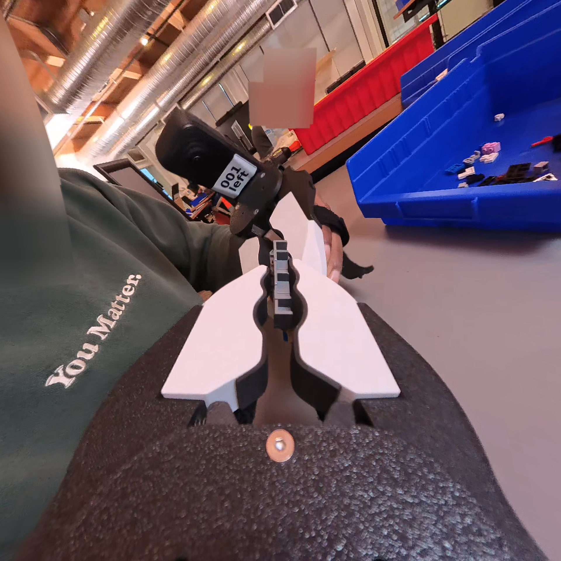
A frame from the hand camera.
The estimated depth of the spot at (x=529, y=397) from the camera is 12.8 centimeters.
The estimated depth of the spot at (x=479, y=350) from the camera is 15.8 centimeters.
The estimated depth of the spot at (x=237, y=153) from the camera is 20.3 centimeters.
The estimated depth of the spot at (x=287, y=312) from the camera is 10.8 centimeters.
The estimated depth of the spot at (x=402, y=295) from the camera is 22.7 centimeters.
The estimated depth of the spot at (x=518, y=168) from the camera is 24.7 centimeters.
